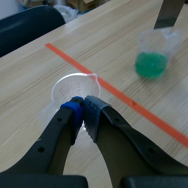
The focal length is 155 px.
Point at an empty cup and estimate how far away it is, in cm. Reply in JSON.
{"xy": [76, 87], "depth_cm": 33.5}
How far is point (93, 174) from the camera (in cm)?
27.5
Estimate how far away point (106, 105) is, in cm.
8.9
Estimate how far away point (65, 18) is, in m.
2.155
